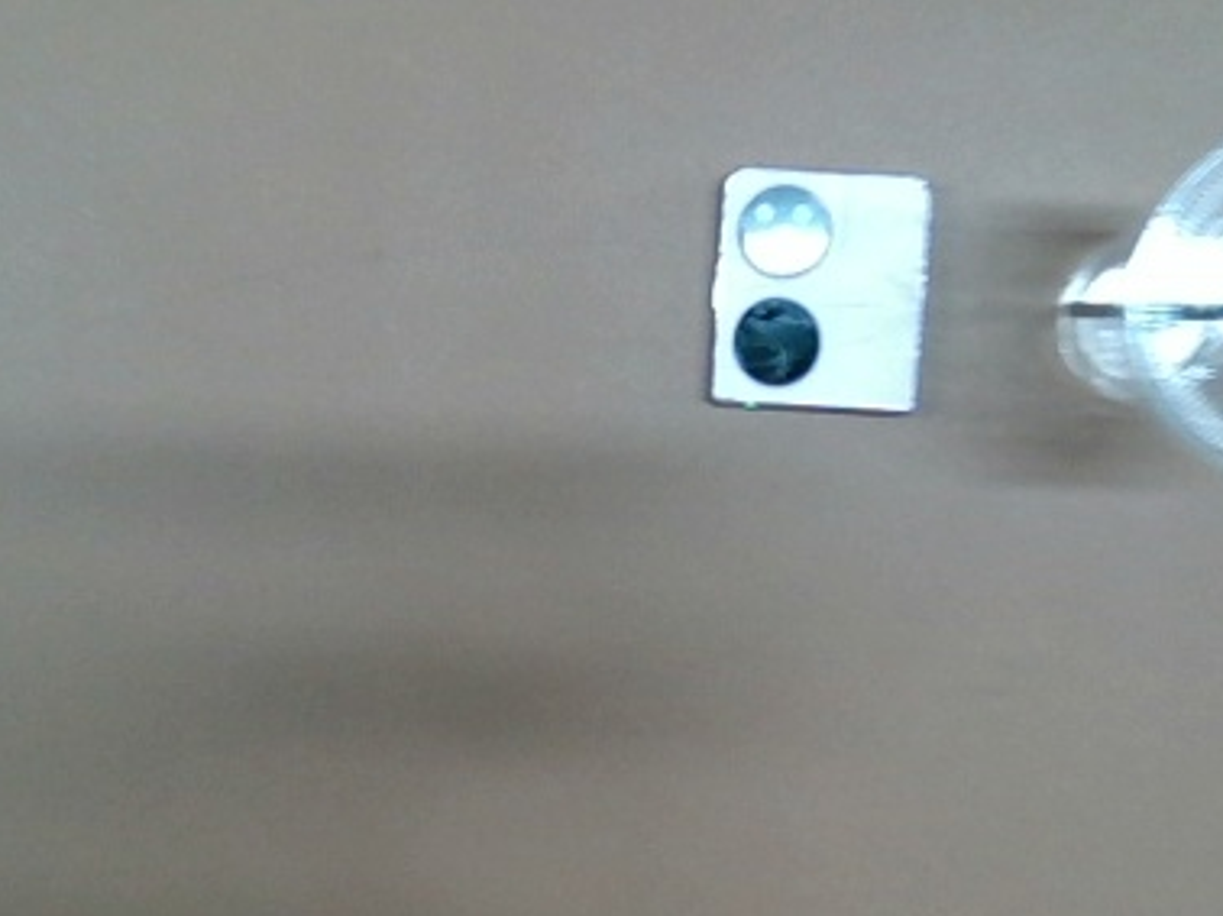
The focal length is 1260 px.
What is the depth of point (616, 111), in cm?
46.3
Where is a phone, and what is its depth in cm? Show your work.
Pixel: (820, 289)
Edges: (813, 408), (825, 172)
Size in pixels = √((825 − 813)² + (408 − 172)²) = 236 px
Real size ≈ 8.7 cm
Distance from the camera = focal length × real size ÷ size in pixels = 1260 × 8.7 ÷ 236 = 46.4 cm
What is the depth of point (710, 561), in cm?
48.2
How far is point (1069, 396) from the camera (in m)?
0.47
